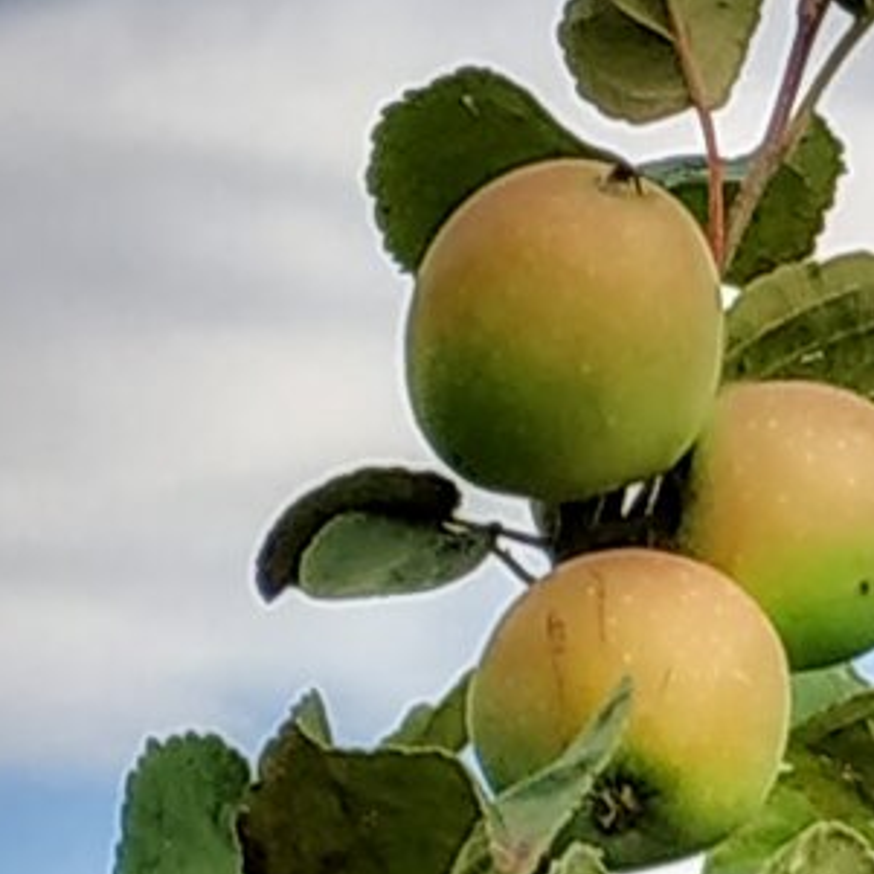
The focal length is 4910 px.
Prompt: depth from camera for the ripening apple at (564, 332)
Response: Roughly 90 centimetres from the viewpoint.

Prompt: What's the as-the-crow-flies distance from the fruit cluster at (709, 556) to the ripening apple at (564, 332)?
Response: About 6 centimetres apart.

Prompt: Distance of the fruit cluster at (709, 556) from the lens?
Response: It's about 93 centimetres away.

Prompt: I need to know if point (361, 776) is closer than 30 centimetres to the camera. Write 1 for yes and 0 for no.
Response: 0

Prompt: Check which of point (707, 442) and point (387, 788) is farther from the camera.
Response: I think point (707, 442).

